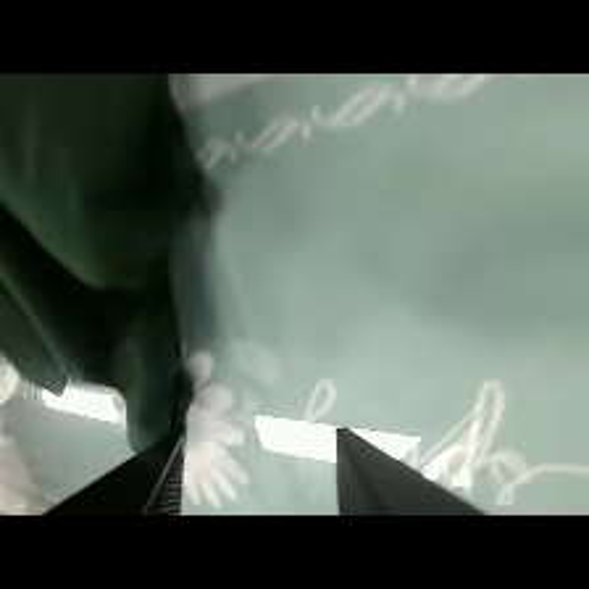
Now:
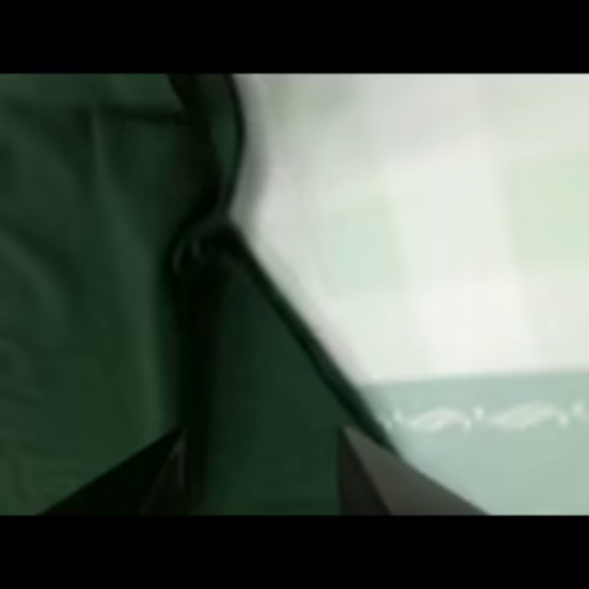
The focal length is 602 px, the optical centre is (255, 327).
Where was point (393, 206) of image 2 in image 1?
out of view
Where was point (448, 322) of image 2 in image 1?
out of view
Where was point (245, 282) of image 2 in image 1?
out of view
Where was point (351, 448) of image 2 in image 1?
on the gripper
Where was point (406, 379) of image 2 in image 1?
out of view
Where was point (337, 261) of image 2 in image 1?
out of view
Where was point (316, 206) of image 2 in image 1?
out of view
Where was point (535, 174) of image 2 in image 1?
out of view
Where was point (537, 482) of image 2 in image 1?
out of view
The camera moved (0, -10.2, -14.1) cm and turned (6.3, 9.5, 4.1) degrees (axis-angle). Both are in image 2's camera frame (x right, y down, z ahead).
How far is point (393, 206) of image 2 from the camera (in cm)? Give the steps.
Match in image 1: out of view, so can't triangulate
Depth by eye ≈ 24.7 cm
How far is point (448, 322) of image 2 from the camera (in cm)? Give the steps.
Match in image 1: out of view, so can't triangulate
Depth by eye ≈ 25.1 cm
